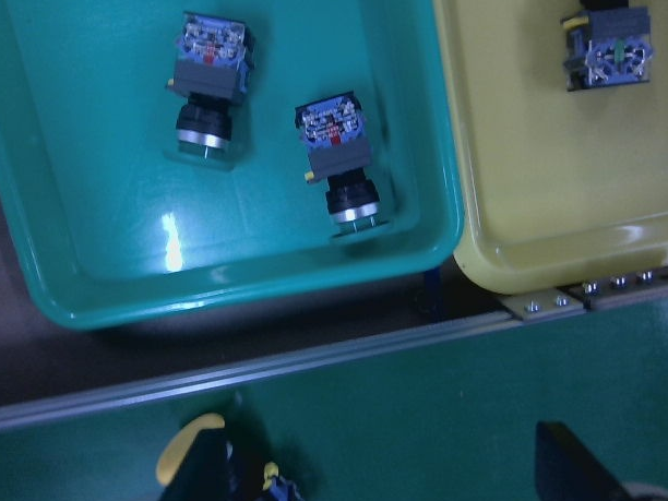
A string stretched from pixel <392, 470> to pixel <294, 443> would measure 5.4 centimetres.
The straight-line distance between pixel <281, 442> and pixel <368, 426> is 4.6 centimetres.
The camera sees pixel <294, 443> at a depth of 26.4 centimetres.
